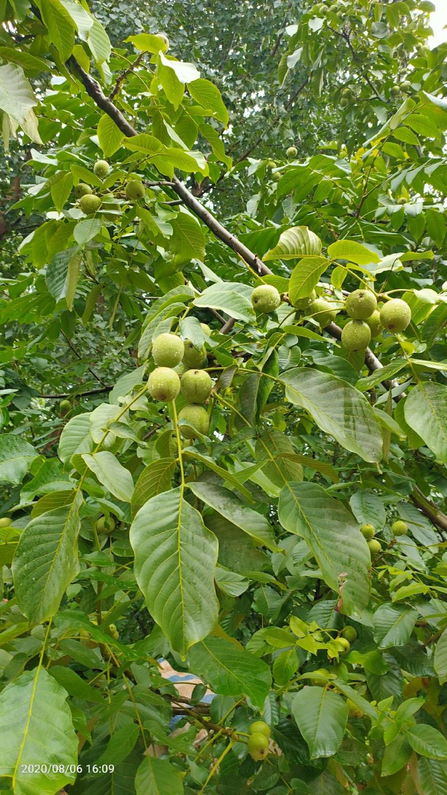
will need to grip the green leaf near (x=176, y=568), how wide is it
[centimetres]
8.2 cm
Quick question, how long is the cluster of walnuts near (x=353, y=307), in centimetres?
20.8 cm
I want to know how far the green leaf near (x=176, y=568) is from the camera. [centimetres]
64.5 cm
Please tell me how long the green leaf near (x=176, y=568) is. [centimetres]
16.0 cm
Work out how far the cluster of walnuts near (x=353, y=307) is from the camera's viewpoint. [centimetres]
84.0 cm
